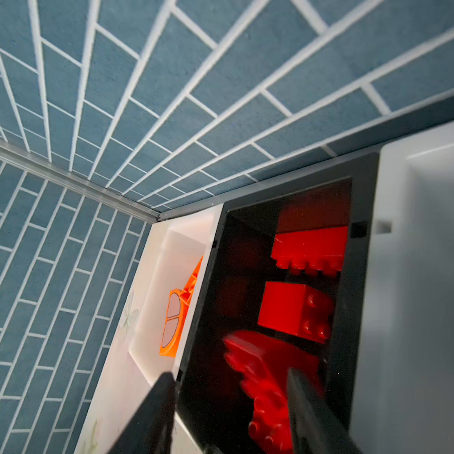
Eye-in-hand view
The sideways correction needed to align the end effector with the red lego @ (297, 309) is 4.8 cm right.
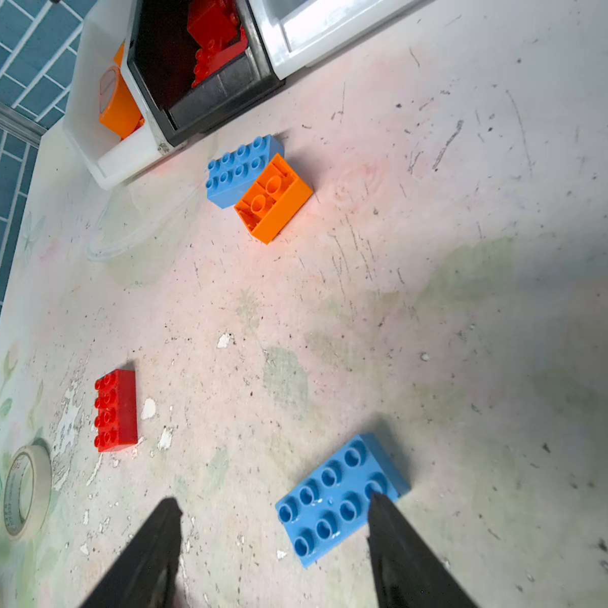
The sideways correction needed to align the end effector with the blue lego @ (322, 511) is 2.8 cm right.
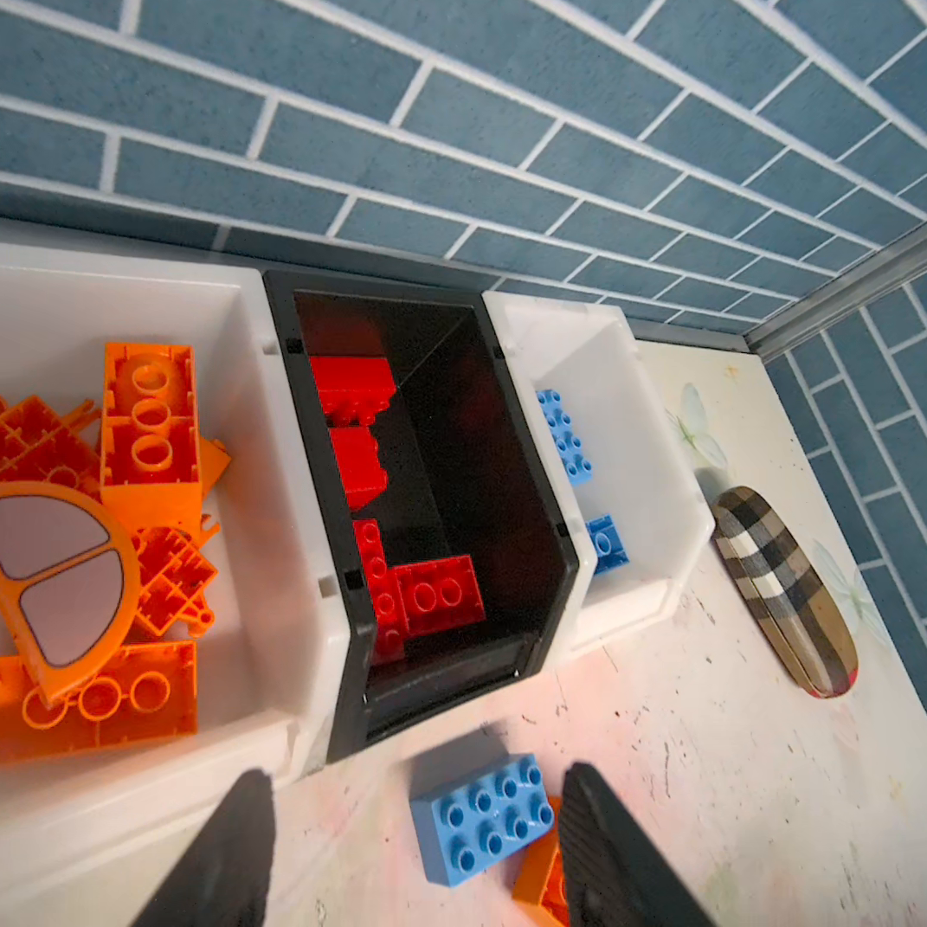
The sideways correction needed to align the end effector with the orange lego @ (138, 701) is 10.0 cm left.
